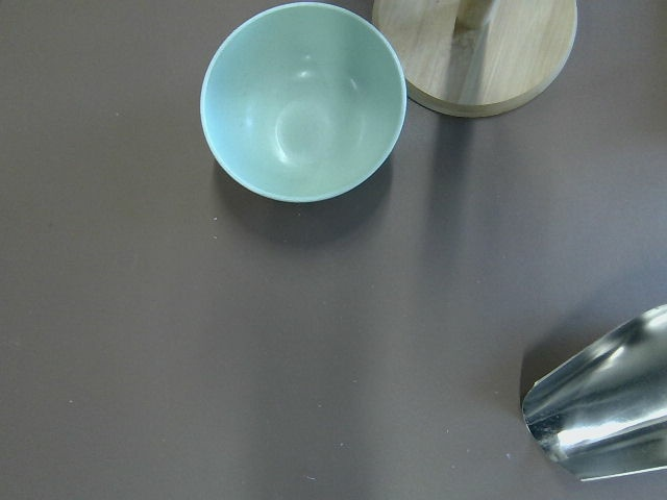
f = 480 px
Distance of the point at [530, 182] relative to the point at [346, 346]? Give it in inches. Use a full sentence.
The real-world distance between the point at [346, 346] and the point at [530, 182] is approximately 7.1 inches.
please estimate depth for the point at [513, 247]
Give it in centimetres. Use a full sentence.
The point at [513, 247] is at a depth of 34.9 centimetres.
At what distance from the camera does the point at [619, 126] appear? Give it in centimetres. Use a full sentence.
From the viewpoint of this photo, the point at [619, 126] is 35.2 centimetres away.
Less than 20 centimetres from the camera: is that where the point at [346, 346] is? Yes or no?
no
